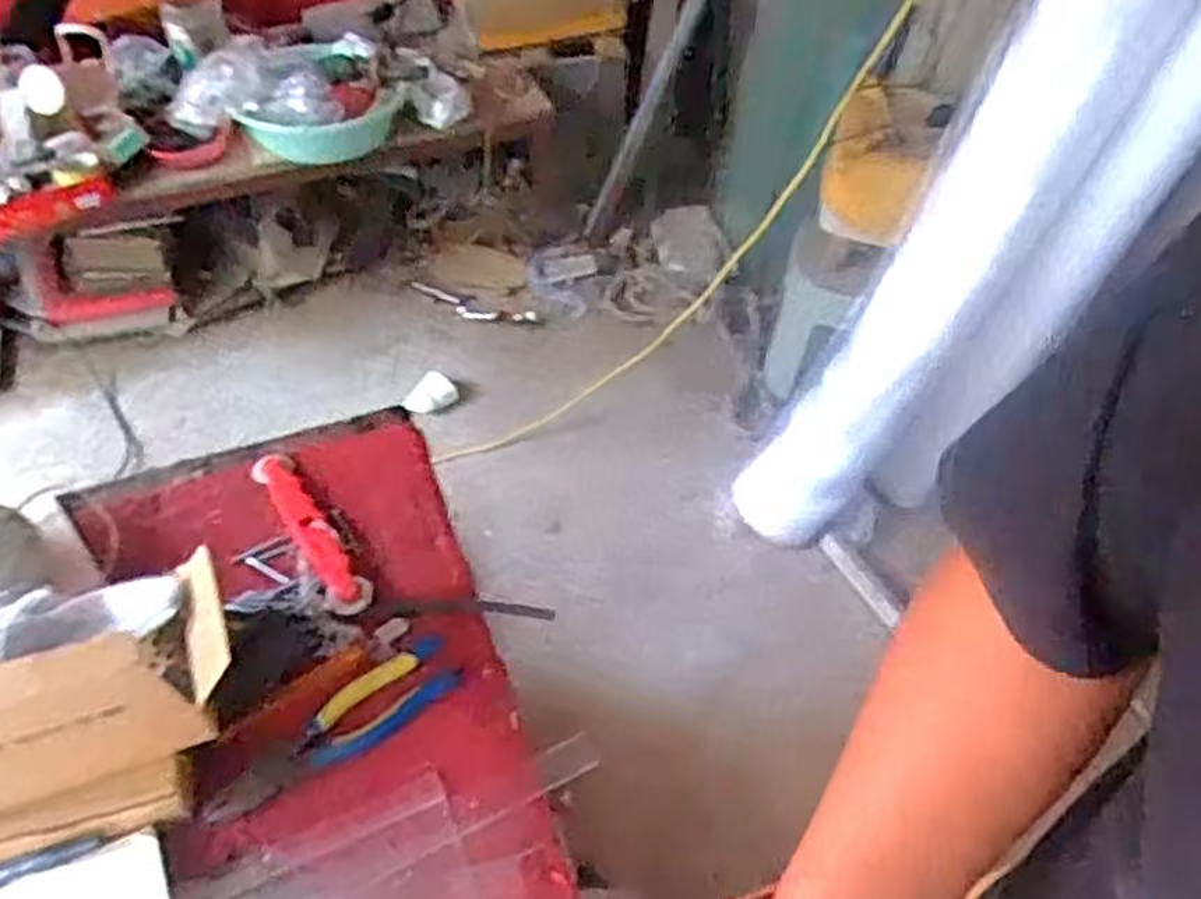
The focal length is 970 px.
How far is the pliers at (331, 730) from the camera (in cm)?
69.5
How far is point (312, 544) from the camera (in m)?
0.79
